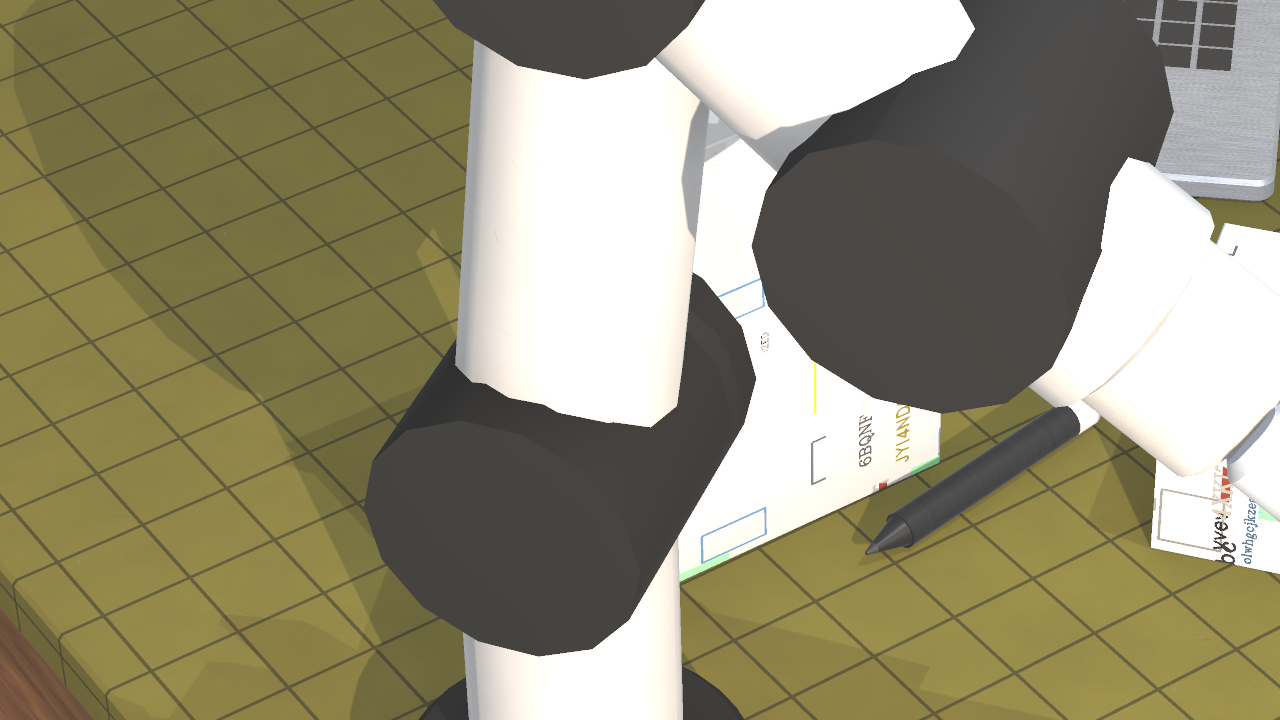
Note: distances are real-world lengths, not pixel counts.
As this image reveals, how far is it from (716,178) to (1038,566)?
237 mm

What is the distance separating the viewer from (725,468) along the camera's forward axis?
5.750 ft

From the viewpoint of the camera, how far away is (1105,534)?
5.878 ft

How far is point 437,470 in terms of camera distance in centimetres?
149.6

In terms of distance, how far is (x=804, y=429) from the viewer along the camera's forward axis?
69.58 inches

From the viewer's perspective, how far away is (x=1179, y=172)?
1964 mm

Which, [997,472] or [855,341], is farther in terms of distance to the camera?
[997,472]

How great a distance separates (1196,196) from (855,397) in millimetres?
269

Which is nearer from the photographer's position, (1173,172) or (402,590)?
(402,590)

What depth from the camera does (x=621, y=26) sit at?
134.4 centimetres

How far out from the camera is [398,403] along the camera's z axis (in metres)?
1.87

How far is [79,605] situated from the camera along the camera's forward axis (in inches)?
69.83

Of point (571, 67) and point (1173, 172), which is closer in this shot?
point (571, 67)

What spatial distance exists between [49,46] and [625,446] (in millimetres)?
683

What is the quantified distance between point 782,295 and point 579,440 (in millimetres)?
131

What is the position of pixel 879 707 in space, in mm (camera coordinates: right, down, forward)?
(95, 138, 1715)

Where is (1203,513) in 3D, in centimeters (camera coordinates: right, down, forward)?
(23.0, 6.3, 176.3)
